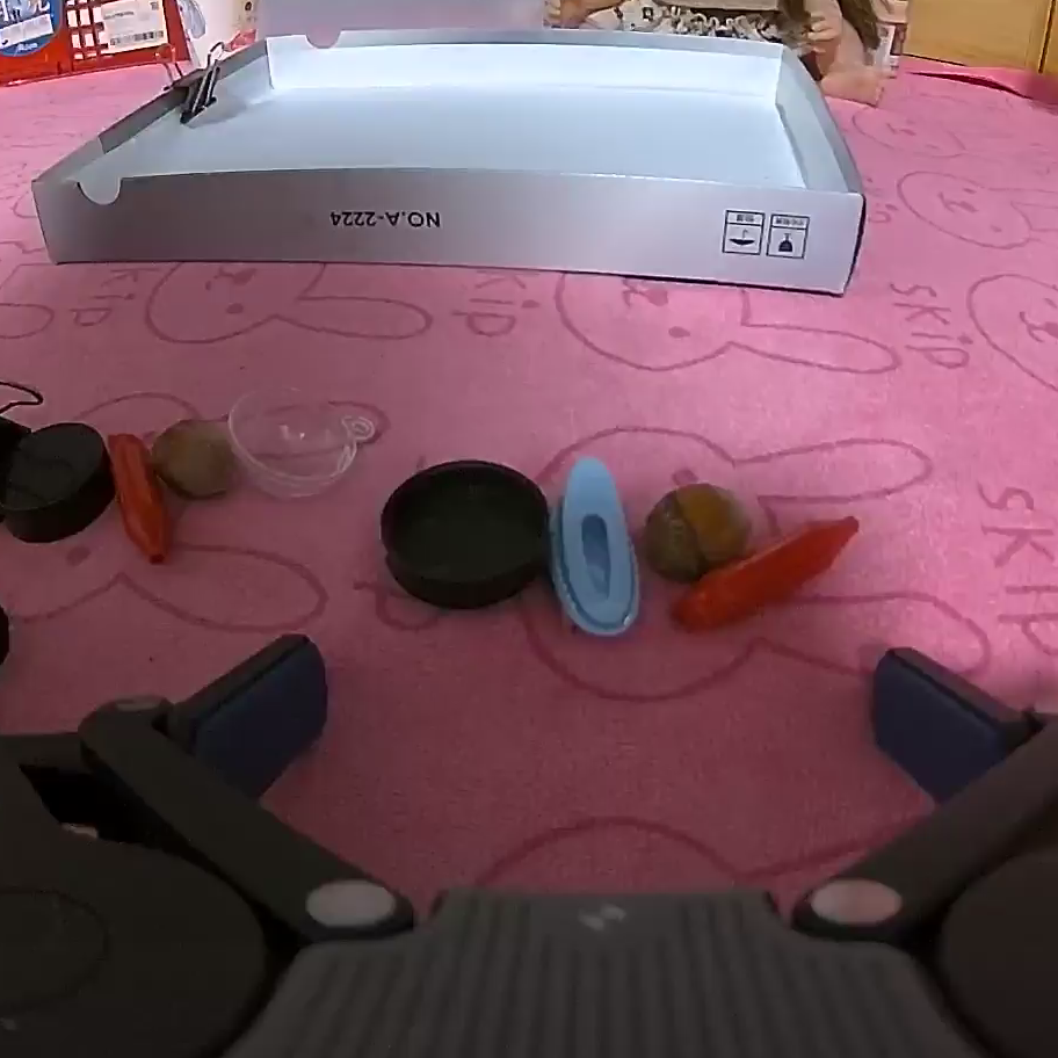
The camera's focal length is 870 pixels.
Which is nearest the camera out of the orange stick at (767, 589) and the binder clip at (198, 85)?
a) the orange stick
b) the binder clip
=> a
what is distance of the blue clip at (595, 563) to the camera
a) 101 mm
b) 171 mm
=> b
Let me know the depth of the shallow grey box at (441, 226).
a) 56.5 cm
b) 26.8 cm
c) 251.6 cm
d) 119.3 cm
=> b
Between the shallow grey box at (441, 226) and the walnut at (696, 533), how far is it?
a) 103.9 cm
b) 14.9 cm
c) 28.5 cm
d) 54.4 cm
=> b
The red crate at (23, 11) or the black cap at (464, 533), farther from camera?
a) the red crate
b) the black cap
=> a
